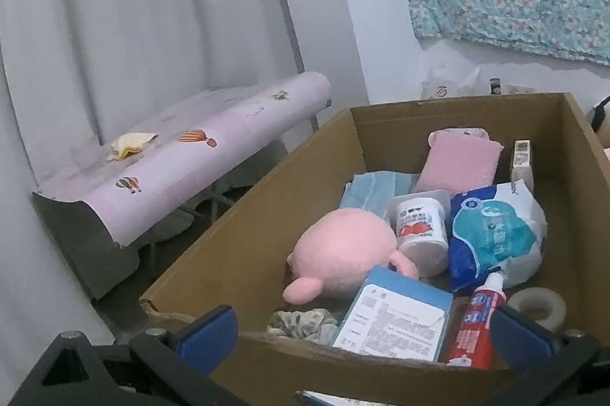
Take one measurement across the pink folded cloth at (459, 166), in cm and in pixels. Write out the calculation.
Physical size ~ 7.6 cm
Endpoints: (427, 160), (495, 173)
Size in the image = sqrt((495 - 427)**2 + (173 - 160)**2) = 69 px
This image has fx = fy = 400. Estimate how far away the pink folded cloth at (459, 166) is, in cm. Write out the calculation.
Depth = focal length * physical size / size in the image = 400 * 7.6 / 69 = 44.1 cm
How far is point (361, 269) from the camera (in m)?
0.306
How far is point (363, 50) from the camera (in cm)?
137.4
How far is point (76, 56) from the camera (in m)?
0.891
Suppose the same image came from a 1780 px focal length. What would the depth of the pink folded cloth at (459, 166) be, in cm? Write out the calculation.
Depth = focal length * physical size / size in the image = 1780 * 7.6 / 69 = 196.1 cm
